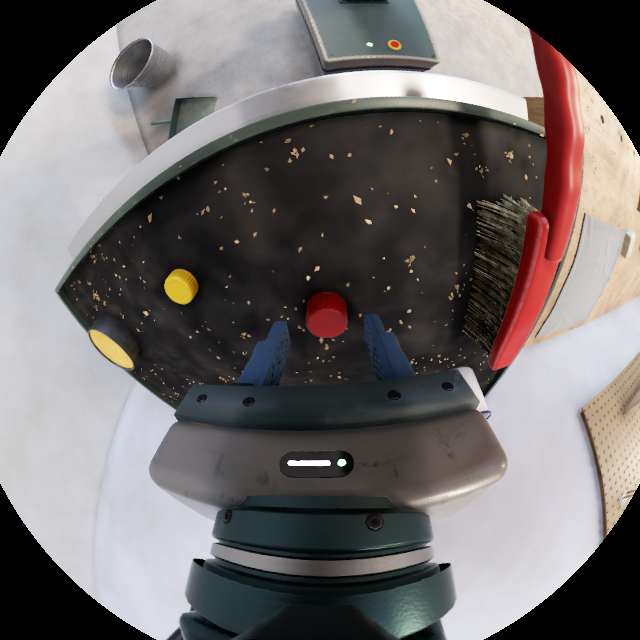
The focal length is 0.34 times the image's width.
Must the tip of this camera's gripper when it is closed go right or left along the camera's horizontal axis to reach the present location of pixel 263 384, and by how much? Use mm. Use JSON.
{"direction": "left", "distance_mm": 32}

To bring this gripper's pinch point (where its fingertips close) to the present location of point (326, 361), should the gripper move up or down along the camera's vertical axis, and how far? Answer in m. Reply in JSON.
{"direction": "down", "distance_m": 0.041}

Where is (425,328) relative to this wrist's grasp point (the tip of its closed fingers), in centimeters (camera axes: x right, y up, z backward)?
(10.6, -0.2, -4.5)

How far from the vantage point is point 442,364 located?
258 millimetres

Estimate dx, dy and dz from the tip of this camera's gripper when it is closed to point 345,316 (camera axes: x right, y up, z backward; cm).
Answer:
(1.5, 1.0, -0.6)

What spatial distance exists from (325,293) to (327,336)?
3.7 centimetres

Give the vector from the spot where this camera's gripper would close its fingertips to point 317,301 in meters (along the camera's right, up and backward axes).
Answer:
(-0.007, 0.022, -0.008)

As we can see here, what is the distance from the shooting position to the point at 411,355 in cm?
24.1

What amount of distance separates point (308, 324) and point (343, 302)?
35 mm

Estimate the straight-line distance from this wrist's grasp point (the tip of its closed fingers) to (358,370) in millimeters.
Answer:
120

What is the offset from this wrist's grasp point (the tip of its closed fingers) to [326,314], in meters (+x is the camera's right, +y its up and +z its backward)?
(0.000, 0.011, -0.003)

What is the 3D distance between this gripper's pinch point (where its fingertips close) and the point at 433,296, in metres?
0.104

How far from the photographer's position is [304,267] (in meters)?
0.162

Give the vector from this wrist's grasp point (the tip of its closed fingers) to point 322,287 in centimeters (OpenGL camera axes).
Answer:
(-0.3, 3.3, -1.2)

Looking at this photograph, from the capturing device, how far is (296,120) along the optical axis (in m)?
0.082

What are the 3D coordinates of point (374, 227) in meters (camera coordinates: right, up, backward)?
(0.038, 0.064, -0.138)

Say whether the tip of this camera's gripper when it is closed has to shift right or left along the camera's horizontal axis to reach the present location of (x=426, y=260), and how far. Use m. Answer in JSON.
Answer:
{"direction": "right", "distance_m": 0.080}

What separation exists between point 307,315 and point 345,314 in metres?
0.030

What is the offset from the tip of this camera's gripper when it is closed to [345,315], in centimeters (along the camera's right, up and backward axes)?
(1.5, 1.0, -0.7)

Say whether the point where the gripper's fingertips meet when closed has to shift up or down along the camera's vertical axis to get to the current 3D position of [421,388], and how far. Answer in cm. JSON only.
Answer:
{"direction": "down", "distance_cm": 1.7}
